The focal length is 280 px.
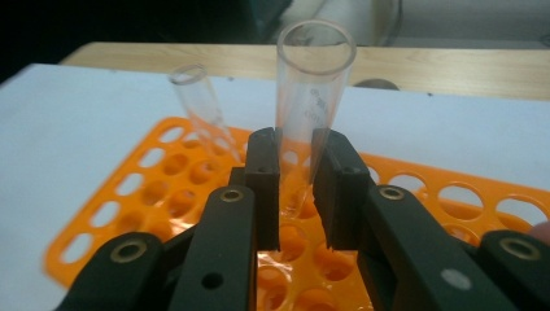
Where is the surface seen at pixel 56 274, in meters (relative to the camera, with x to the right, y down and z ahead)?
(-0.117, 0.064, 0.150)

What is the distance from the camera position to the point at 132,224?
6.29 inches

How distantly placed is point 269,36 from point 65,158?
4.739 ft

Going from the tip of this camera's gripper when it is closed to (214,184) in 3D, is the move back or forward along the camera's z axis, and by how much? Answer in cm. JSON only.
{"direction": "forward", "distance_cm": 5.2}

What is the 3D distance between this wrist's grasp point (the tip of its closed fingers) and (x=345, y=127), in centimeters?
13.8

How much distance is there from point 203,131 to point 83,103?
31.3 cm

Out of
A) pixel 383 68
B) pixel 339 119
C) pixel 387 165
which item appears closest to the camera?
pixel 387 165

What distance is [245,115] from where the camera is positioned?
0.27m

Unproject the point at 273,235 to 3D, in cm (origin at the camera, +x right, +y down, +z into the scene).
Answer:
(0.0, 2.4, 8.3)

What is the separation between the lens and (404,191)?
7.6 cm

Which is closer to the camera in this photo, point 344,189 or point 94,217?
point 344,189

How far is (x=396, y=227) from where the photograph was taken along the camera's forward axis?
61 millimetres

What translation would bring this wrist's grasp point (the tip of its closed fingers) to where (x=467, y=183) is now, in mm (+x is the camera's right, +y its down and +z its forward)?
(82, 7, 19)

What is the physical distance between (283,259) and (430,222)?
0.260 feet

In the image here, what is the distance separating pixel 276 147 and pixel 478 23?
5.858 ft

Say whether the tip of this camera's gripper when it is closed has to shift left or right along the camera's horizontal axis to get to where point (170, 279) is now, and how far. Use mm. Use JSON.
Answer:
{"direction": "left", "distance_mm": 32}

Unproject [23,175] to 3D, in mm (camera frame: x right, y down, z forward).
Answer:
(-258, 21, 288)

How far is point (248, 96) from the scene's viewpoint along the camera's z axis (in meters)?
0.29

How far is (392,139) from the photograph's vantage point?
21.9 cm

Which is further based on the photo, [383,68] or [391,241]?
[383,68]

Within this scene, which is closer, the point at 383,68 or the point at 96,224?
the point at 96,224

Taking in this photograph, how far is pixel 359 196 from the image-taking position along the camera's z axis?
0.259 ft

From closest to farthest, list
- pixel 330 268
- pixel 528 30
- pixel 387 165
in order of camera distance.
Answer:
pixel 330 268, pixel 387 165, pixel 528 30

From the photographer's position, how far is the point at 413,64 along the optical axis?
0.30 meters

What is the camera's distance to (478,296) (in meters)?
0.04

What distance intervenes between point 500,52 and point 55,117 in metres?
0.51

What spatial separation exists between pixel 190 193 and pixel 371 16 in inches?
59.58
